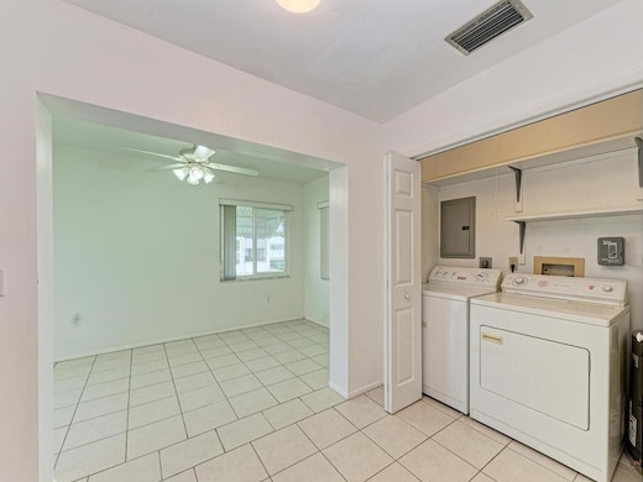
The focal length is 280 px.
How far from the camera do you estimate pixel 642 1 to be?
1.31m

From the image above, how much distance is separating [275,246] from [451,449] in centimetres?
407

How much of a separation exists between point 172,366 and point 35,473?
6.56ft

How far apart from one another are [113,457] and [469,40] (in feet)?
11.2

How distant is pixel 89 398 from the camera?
104 inches

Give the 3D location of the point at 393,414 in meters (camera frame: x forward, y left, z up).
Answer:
(2.23, -0.60, -1.41)

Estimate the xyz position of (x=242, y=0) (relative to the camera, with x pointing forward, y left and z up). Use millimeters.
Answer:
(1462, 381, 1193)

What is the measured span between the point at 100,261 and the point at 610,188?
211 inches

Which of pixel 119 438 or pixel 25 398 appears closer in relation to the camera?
pixel 25 398

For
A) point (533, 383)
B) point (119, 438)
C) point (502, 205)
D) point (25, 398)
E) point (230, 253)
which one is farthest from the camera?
point (230, 253)

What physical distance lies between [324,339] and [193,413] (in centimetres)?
215

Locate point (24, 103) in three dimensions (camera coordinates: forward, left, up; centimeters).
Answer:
(141, 137, 64)

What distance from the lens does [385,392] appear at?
232 centimetres

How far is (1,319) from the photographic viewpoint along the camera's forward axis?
1.33m

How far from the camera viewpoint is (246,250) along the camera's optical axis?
497cm

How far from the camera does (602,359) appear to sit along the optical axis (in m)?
1.47

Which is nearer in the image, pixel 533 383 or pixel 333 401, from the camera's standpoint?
pixel 533 383

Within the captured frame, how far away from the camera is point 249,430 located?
210 cm

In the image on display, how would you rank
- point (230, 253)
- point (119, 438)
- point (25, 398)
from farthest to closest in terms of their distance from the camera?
point (230, 253)
point (119, 438)
point (25, 398)

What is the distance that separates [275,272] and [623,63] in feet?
15.6

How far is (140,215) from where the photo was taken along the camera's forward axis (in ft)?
13.3

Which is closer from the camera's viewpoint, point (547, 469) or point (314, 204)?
point (547, 469)

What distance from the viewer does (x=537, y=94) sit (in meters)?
1.67
